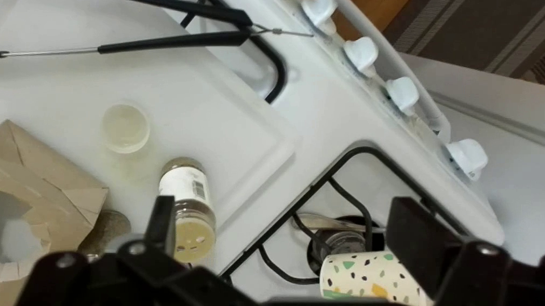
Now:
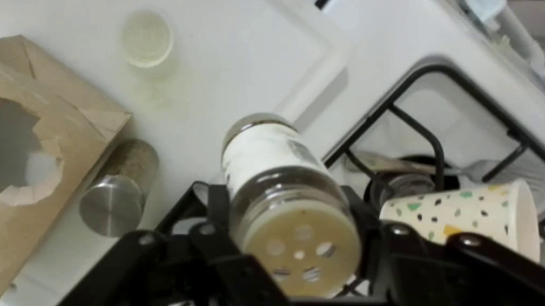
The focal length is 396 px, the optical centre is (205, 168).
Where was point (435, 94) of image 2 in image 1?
[364, 166]
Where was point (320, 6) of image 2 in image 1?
[270, 101]
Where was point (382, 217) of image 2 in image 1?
[322, 273]
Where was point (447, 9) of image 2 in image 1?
[372, 103]
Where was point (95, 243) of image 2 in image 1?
hidden
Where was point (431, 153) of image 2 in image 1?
[361, 215]
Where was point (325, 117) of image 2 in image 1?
[276, 187]
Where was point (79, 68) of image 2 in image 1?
[60, 149]
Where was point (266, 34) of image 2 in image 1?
[229, 126]
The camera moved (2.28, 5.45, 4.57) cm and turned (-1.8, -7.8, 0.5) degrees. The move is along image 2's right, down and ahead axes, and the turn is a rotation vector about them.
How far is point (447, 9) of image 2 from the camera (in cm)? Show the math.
In image 1: (372, 103)
Lens distortion: small
With the camera's turn undone = (372, 103) rotated by (1.8, 7.8, -0.5) degrees = (440, 83)
Shift in y = 83 - 9 = 74 px
Pixels from centre = 83 - 168 = -85 px
Depth = (focal length · move down - pixels from centre · move ahead) / shift = (396 · 5.45 - (-85) · 4.57) / 74 = (2158.2 - (-388.45)) / 74 = 2546.65 / 74 = 34.4 cm
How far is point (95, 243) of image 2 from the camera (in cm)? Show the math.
In image 1: hidden, so can't triangulate
Estimated depth ≈ 41.1 cm
